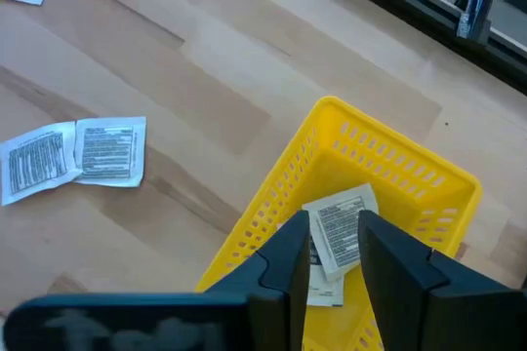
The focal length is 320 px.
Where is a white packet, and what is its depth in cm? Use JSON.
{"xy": [109, 136], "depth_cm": 23.9}
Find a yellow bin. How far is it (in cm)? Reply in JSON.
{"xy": [345, 152], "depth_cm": 23.4}
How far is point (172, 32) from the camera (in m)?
0.264
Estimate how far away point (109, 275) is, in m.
0.218
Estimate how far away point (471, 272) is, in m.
0.066
